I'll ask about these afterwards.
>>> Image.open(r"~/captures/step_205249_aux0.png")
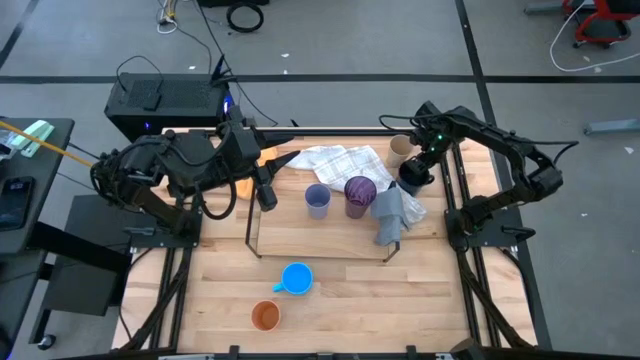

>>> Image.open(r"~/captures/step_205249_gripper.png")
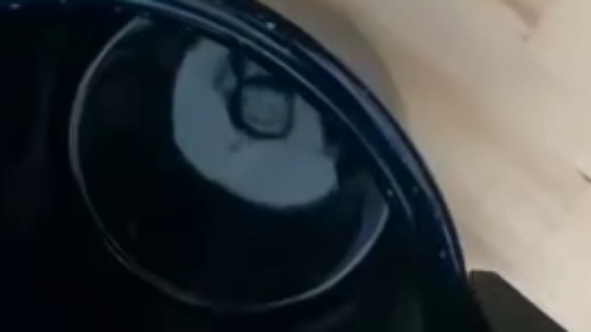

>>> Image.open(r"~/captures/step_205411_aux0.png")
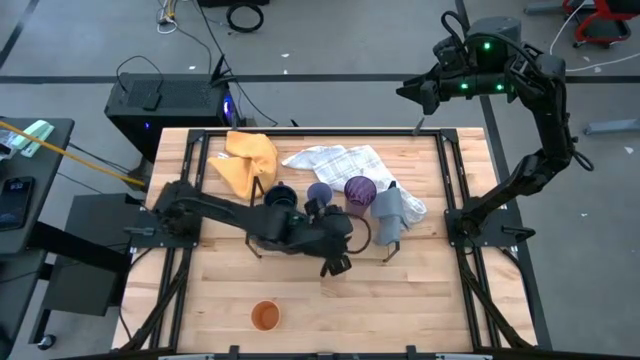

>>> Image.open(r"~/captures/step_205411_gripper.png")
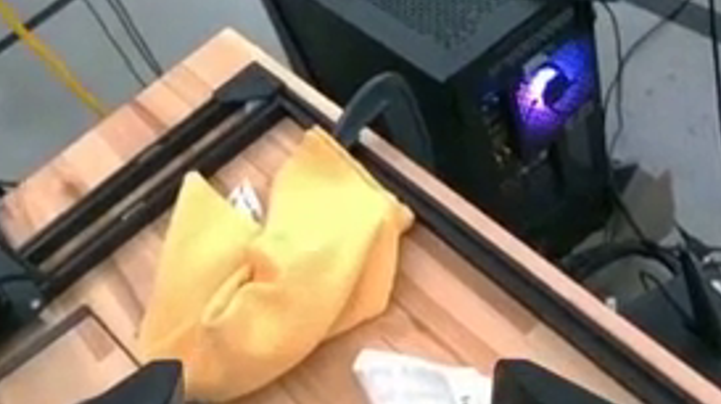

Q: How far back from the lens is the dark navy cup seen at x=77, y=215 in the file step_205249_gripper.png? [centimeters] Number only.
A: 15.6
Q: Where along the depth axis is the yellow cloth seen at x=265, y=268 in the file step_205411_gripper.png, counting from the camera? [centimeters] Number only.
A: 67.4
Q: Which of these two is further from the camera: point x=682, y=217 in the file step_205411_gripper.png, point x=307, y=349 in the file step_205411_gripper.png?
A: point x=682, y=217 in the file step_205411_gripper.png
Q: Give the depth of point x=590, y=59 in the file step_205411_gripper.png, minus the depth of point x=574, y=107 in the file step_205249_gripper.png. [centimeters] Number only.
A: 110.5
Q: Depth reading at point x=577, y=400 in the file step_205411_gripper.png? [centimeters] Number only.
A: 9.5
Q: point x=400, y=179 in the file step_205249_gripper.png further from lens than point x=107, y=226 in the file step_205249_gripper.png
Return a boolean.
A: False
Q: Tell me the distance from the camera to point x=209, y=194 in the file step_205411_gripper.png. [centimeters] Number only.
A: 78.6
